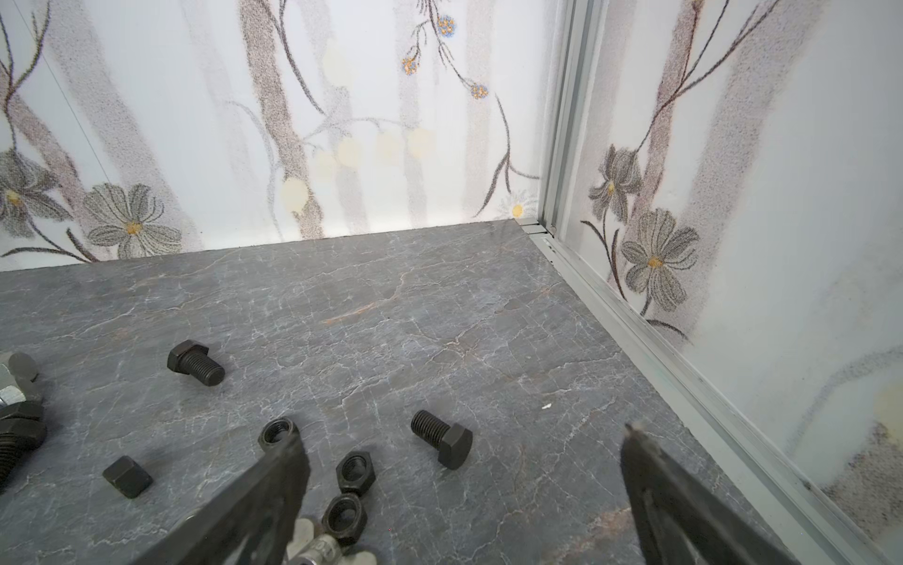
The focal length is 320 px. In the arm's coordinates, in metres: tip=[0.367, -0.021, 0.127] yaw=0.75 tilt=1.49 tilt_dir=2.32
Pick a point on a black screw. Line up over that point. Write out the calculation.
Black screw: at (449, 438)
Where the gripper would land: below the image
Gap right in the image ≈ -0.008 m
Gap up in the image ≈ 0.065 m
Image right, in the arm's axes = (cos(yaw), sin(yaw)) = (cos(0.75), sin(0.75)) = (0.732, 0.682)
Image up, in the arm's axes = (-sin(yaw), cos(yaw)) = (-0.682, 0.732)
Move = gap right * image right + gap up * image up = -0.008 * (0.732, 0.682) + 0.065 * (-0.682, 0.732) = (-0.050, 0.042) m
Goal = tip + move = (0.367, -0.021) + (-0.050, 0.042) = (0.317, 0.021) m
Length of the move = sqrt((-0.050)^2 + 0.042^2) = 0.065 m
Lined up before moving (within 0.02 m)? 0.065 >= 0.02, so no
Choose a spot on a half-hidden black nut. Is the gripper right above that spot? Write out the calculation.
Half-hidden black nut: at (343, 520)
Where the gripper would land: below the image
Gap right in the image ≈ -0.068 m
Gap up in the image ≈ 0.032 m
Image right, in the arm's axes = (cos(yaw), sin(yaw)) = (cos(0.75), sin(0.75)) = (0.732, 0.682)
Image up, in the arm's axes = (-sin(yaw), cos(yaw)) = (-0.682, 0.732)
Move = gap right * image right + gap up * image up = -0.068 * (0.732, 0.682) + 0.032 * (-0.682, 0.732) = (-0.072, -0.023) m
Goal = tip + move = (0.367, -0.021) + (-0.072, -0.023) = (0.295, -0.044) m
Length of the move = sqrt((-0.072)^2 + (-0.023)^2) = 0.076 m
Lined up (within 0.02 m)? 0.076 >= 0.02, so no
